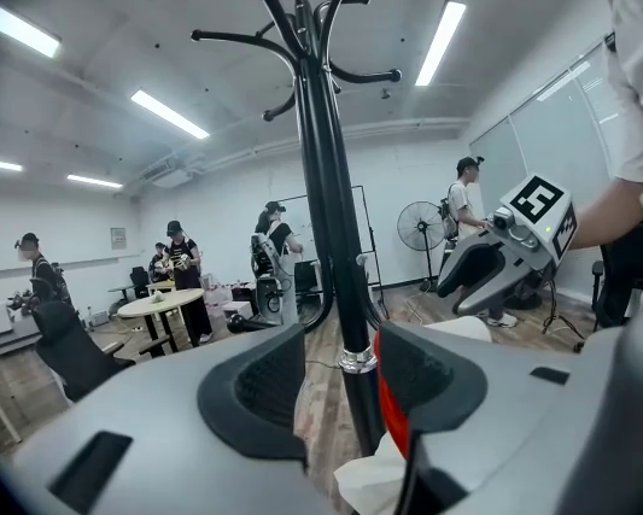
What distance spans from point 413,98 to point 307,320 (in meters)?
4.132

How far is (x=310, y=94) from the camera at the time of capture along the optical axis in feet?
0.531

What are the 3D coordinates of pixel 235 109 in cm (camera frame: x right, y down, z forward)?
(-159.3, -256.2, 247.8)

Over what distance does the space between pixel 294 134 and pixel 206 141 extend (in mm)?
1701

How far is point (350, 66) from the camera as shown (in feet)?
6.415

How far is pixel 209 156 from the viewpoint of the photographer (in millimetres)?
3089

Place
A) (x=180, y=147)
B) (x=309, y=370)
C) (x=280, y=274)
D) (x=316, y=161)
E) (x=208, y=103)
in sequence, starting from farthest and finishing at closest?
(x=180, y=147), (x=208, y=103), (x=280, y=274), (x=309, y=370), (x=316, y=161)

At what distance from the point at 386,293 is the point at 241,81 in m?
4.159

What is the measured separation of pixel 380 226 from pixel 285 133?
2547mm

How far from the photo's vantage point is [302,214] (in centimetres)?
240.5

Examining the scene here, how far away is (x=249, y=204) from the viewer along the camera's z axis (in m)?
3.371

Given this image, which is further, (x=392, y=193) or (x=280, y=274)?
(x=392, y=193)

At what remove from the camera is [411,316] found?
2.020 meters

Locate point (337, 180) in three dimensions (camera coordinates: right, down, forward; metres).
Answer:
(0.015, -0.077, 0.171)

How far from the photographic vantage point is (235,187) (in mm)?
3388

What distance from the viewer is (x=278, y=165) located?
127.22 inches

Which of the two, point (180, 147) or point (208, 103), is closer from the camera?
point (208, 103)

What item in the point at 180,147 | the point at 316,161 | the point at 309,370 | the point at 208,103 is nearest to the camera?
the point at 316,161

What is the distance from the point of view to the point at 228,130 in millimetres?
2680

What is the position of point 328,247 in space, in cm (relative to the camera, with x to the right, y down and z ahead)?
(0.7, -1.0, 18.3)

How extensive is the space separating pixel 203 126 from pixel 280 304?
348.9cm

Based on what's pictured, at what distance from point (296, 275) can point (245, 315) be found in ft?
3.472
